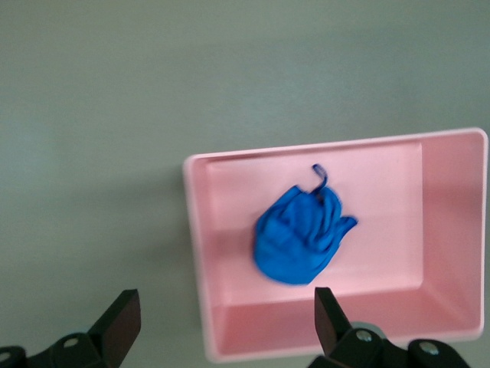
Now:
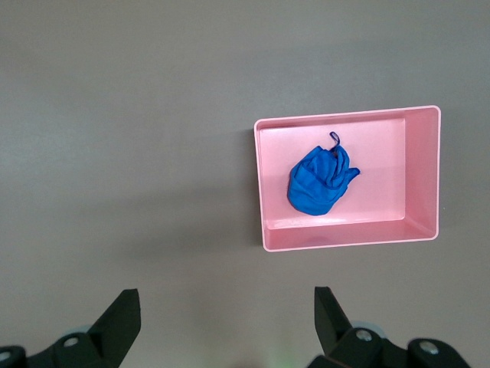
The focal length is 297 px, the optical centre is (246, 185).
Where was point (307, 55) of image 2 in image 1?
[276, 51]
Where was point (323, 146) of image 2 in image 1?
[303, 185]
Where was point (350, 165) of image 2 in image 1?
[343, 213]
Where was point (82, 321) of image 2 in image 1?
out of view
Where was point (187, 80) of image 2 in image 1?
[95, 90]
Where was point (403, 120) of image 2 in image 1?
[419, 146]
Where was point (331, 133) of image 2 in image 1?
[315, 167]
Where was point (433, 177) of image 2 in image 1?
[474, 239]
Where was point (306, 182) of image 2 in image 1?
[279, 241]
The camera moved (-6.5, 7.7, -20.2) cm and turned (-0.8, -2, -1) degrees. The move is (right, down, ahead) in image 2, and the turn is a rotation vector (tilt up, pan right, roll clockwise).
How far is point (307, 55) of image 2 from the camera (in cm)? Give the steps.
Match in image 1: (276, 51)
Lens distortion: small
Corrected for the turn = (276, 51) rotated by (0.8, 2, 1) degrees = (289, 46)
Parallax in x = 289 - 307 = -18 px
Pixels from centre = 289 - 246 = 43 px
Depth = (focal length · move right - pixels from centre · move ahead) / parallax = (297 · (-6.5) - 43 · (-20.2)) / (-18) = (-1930.5 - (-868.6)) / (-18) = -1061.9 / (-18) = 59.0 cm
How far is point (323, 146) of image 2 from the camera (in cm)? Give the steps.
Match in image 1: (303, 185)
Lens distortion: small
Corrected for the turn = (303, 185) rotated by (0.8, 2, 1) degrees = (314, 182)
Parallax in y = 182 - 146 = 36 px
Pixels from centre = 182 - 185 = -3 px
Depth = (focal length · move down - pixels from centre · move ahead) / parallax = (297 · 7.7 - (-3) · (-20.2)) / 36 = (2286.9 - 60.6) / 36 = 2226.3 / 36 = 61.8 cm
